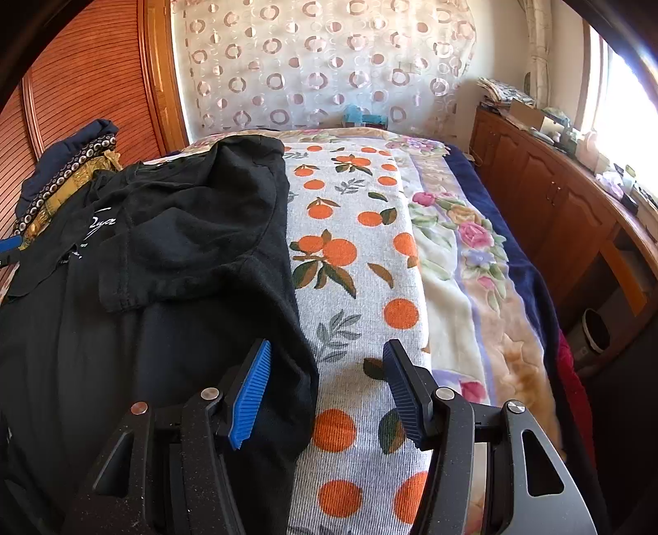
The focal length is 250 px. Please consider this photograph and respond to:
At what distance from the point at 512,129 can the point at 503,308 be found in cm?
136.5

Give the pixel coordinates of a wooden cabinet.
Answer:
(556,206)

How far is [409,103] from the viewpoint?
1.50 m

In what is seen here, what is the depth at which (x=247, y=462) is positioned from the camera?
9.4cm

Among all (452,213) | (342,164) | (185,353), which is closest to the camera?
(185,353)

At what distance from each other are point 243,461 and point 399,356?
0.09 meters

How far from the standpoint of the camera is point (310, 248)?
195 millimetres

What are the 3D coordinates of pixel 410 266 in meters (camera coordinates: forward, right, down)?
(0.180, 0.061, -0.011)

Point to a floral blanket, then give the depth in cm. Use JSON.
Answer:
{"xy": [473, 263], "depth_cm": 54.4}

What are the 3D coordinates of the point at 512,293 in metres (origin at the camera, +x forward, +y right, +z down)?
(0.483, 0.433, 0.028)

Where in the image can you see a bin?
(597, 329)

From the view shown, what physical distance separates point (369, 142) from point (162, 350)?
1198 millimetres

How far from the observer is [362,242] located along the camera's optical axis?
19.8 centimetres

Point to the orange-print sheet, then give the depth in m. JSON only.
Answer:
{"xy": [353, 263], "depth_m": 0.184}

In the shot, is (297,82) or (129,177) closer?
(129,177)

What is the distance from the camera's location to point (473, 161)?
5.212 feet

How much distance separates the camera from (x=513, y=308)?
45.5cm

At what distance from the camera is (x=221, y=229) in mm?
183

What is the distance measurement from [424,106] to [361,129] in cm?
80.9

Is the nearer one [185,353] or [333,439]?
[333,439]

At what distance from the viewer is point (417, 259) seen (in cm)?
18.5
